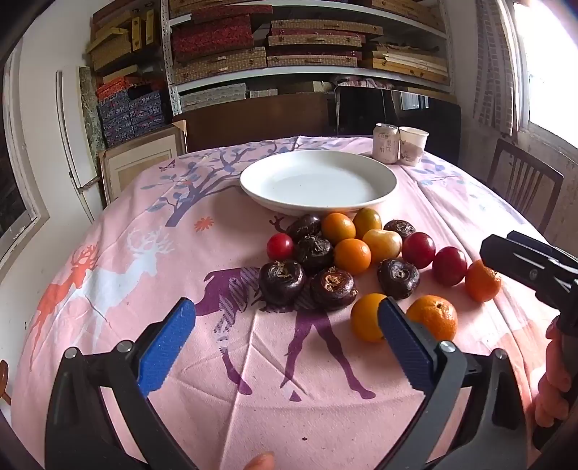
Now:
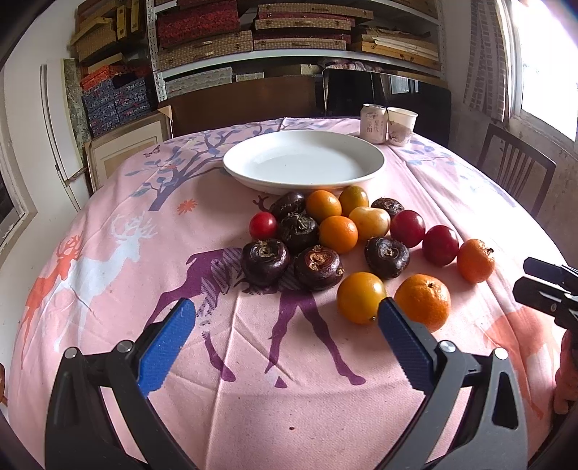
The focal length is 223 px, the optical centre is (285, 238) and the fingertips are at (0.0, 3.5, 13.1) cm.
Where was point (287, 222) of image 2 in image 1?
[304, 244]
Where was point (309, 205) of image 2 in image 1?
[325, 227]
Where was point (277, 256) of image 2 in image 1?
[294, 277]
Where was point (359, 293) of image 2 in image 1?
[371, 312]
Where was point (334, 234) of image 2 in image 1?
[348, 256]
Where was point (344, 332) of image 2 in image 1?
[356, 350]
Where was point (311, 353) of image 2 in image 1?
[325, 369]
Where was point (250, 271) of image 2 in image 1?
[268, 290]
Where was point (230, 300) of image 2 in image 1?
[248, 318]
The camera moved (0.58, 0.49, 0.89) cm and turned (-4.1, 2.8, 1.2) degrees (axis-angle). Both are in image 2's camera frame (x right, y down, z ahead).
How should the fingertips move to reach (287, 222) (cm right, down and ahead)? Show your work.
In image 1: (304, 244)
Lens distortion: small
Corrected for the turn = (304, 244) rotated by (4.1, -2.8, -1.2) degrees = (293, 228)
Shift in x = 293 - 287 = 6 px, too small to triangulate
Depth ≈ 21.2 cm
Right of the camera = (x - centre x) × depth / focal length = (287 - 285) × 21.2 / 223 = 0.2 cm
Down from the camera = (y - centre y) × depth / focal length = (222 - 238) × 21.2 / 223 = -1.5 cm
From the fingertips = (right, down, depth) - fingertips = (0.2, -1.5, 21.2) - (0.0, 3.5, 13.1) = (0.2, -5.0, 8.1) cm
Between the fingers? no
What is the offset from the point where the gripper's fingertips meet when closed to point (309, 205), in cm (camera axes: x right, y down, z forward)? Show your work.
In image 1: (325, 227)
Lens distortion: small
Corrected for the turn = (325, 227) rotated by (4.1, -2.8, -1.2) degrees = (314, 210)
Shift in x = 314 - 309 = 5 px, too small to triangulate
Depth ≈ 22.8 cm
Right of the camera = (x - centre x) × depth / focal length = (309 - 285) × 22.8 / 223 = 2.5 cm
Down from the camera = (y - centre y) × depth / focal length = (205 - 238) × 22.8 / 223 = -3.4 cm
From the fingertips = (right, down, depth) - fingertips = (2.5, -3.4, 22.8) - (0.0, 3.5, 13.1) = (2.5, -6.9, 9.7) cm
Between the fingers? no
